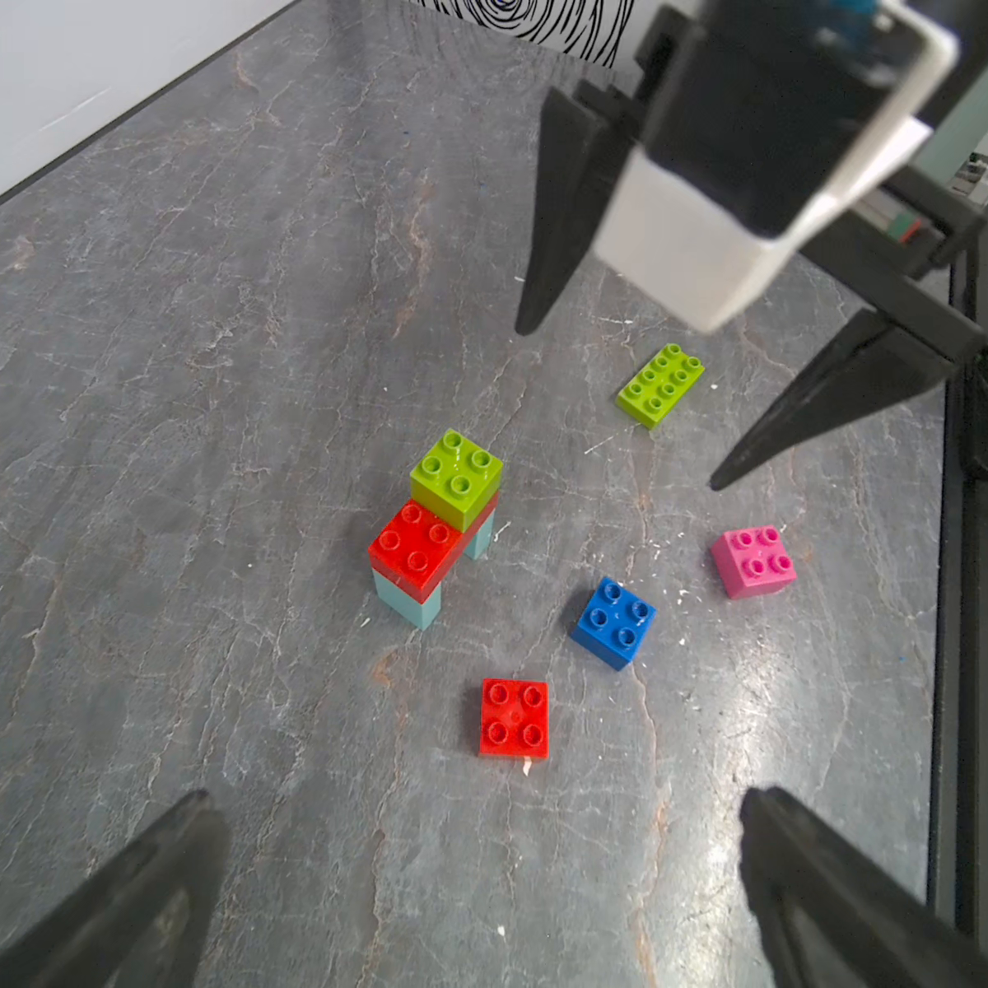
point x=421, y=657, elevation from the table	0 mm
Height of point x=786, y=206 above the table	239 mm
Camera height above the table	290 mm
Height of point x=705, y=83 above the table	247 mm
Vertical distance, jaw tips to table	183 mm
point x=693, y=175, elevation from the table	237 mm
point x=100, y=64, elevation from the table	21 mm
